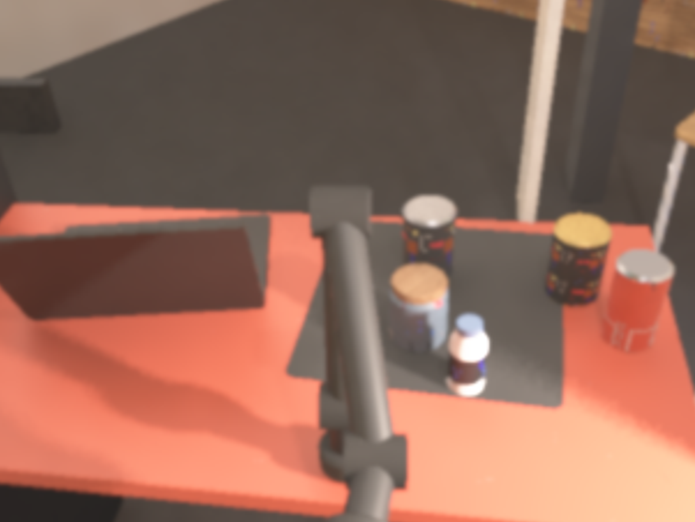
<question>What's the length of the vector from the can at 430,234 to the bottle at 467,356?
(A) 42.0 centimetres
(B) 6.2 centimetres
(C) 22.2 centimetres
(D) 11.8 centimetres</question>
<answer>C</answer>
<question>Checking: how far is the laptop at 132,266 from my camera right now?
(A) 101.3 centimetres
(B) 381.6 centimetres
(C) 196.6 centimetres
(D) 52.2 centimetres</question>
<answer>A</answer>
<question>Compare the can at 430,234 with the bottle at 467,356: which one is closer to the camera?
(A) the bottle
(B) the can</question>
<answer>A</answer>
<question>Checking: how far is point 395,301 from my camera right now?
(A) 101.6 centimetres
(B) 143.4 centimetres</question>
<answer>A</answer>
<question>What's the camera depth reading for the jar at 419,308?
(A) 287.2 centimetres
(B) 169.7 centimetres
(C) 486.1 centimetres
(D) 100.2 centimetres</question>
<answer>D</answer>
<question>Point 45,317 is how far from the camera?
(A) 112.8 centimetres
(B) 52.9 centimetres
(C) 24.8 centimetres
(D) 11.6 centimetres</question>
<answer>A</answer>
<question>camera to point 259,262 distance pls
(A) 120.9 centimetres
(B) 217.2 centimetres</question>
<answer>A</answer>
